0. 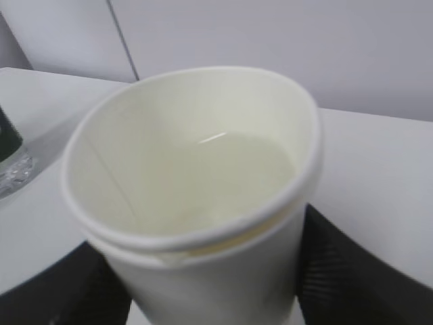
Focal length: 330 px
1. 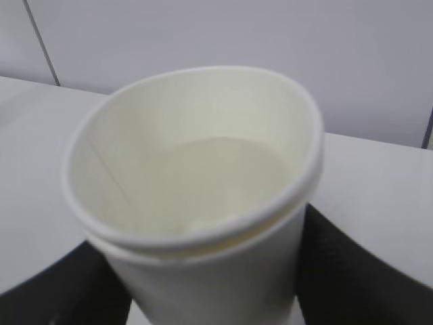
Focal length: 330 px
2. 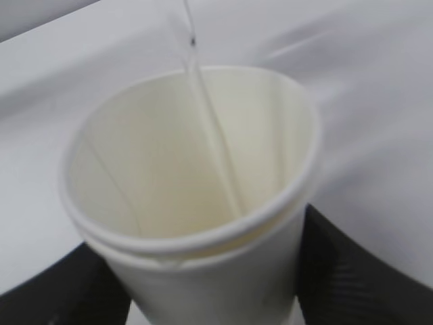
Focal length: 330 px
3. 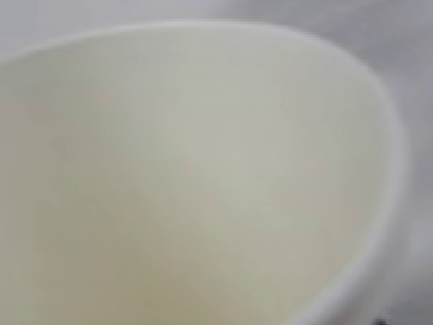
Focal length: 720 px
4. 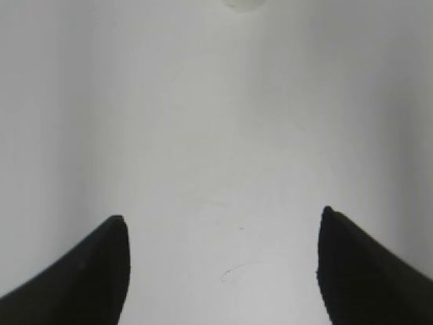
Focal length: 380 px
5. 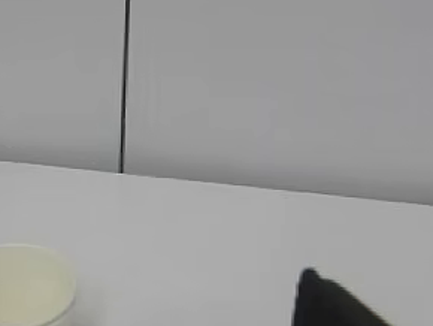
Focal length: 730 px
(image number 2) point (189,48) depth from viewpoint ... 38 centimeters
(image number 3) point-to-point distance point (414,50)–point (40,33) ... 19 centimeters
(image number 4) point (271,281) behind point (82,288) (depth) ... 30 centimeters
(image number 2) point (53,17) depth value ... 58 centimeters
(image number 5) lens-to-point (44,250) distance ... 43 centimeters
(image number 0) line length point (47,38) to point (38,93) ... 10 centimeters
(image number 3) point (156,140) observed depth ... 13 centimeters
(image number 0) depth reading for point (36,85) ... 55 centimeters
